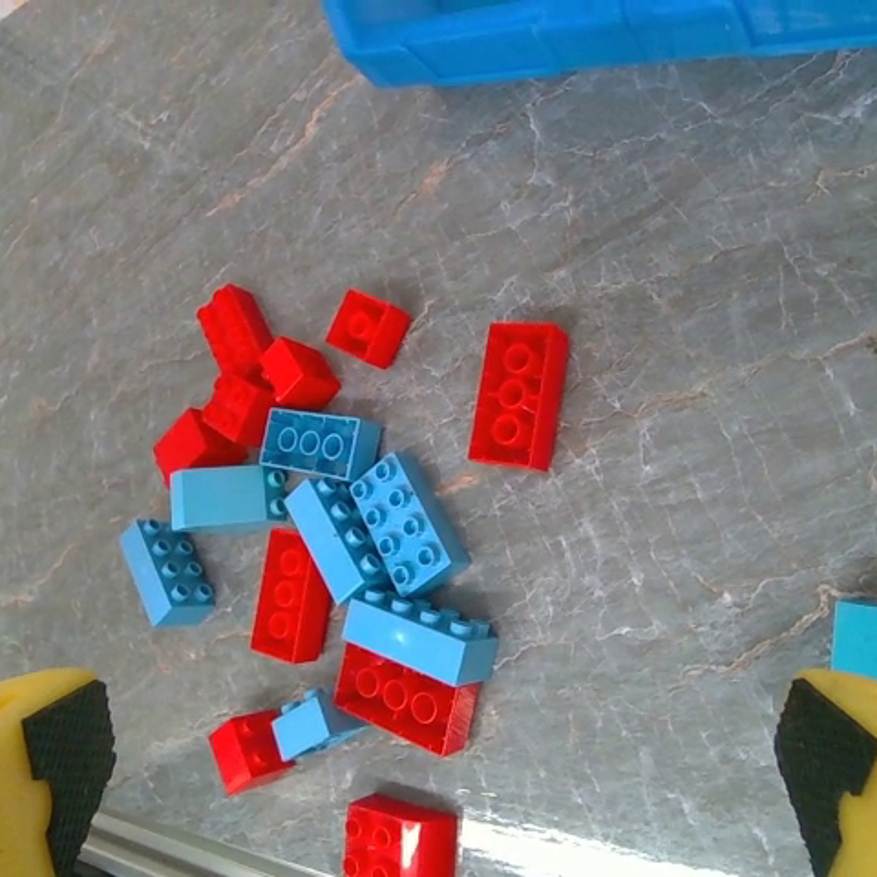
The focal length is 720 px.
**Seen from the wrist camera, if a straight sideways move brings the gripper against the light blue six-stud lego seen at x=329, y=446, which side of the light blue six-stud lego seen at x=329, y=446, left or right, stays untouched?**
left

**Sliding a ruler held flat across the picture from its bottom edge upward, which of the light blue brick seen at x=430, y=640 or the light blue six-stud lego seen at x=329, y=446 does the ruler reach first?**
the light blue brick

**Sideways bump of the light blue six-stud lego seen at x=329, y=446 with the gripper: trailing edge is left or right, camera view?**
right

